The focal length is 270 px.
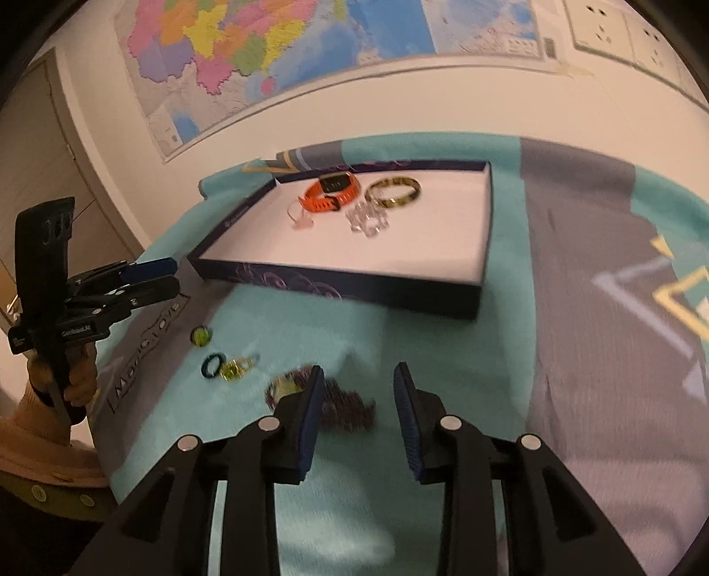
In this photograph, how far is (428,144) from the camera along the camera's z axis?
0.995ft

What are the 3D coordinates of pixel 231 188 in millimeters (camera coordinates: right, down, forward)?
(-279, -262, 518)

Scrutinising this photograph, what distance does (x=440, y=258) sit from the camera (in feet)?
0.65

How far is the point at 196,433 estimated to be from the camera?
0.15 metres

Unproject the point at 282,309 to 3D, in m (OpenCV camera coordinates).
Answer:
(-0.058, 0.003, 0.209)

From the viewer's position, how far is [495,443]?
0.220ft

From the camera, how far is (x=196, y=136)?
1.547 feet

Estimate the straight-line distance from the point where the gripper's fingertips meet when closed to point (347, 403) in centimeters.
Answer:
2.2

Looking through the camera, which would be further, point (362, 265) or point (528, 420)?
point (362, 265)

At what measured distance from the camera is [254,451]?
0.06m

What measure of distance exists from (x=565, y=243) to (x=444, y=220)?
4.39 inches

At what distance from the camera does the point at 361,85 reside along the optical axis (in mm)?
286

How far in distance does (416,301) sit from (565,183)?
0.28 meters

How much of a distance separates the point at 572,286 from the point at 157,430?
0.33m

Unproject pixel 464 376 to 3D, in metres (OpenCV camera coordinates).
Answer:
(0.058, 0.038, 0.134)

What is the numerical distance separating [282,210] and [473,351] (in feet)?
0.96

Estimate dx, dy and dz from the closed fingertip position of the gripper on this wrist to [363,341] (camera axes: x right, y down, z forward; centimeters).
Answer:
(0.3, -1.5, 3.9)

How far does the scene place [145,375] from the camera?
0.668 feet

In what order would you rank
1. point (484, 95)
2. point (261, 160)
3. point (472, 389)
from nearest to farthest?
1. point (472, 389)
2. point (484, 95)
3. point (261, 160)

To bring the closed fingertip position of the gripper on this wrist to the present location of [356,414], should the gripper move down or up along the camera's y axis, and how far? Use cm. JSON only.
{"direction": "down", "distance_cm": 2.1}

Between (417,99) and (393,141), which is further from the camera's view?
(393,141)

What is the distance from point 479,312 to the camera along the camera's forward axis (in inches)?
6.22

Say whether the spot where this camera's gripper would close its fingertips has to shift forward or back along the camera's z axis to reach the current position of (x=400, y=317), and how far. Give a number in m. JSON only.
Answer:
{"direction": "forward", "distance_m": 0.043}

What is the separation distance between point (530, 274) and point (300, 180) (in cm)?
31.6

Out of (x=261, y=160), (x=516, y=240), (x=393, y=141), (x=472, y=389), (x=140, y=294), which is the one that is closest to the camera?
(x=472, y=389)

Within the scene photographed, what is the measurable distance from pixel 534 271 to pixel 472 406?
0.11 metres

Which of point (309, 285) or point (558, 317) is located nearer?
point (558, 317)
